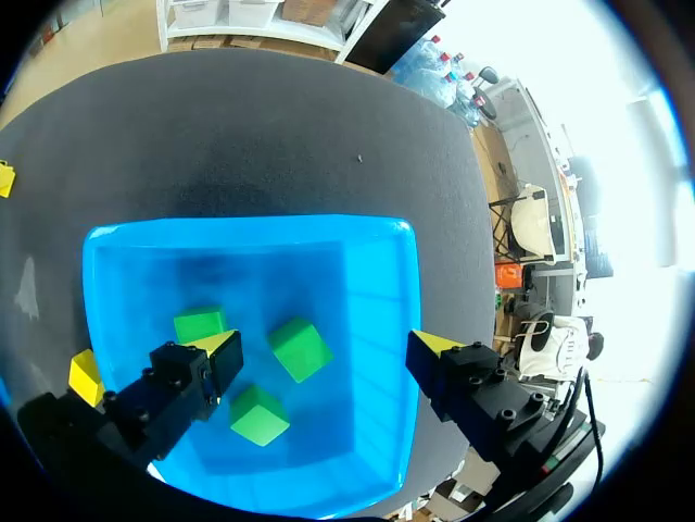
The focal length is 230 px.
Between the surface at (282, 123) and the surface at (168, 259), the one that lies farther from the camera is the surface at (282, 123).
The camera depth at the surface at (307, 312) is 16.2 centimetres.
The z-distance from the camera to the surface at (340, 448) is 16.2 centimetres.
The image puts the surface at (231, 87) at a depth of 15.4 centimetres.
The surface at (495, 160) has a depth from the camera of 174.6 centimetres.
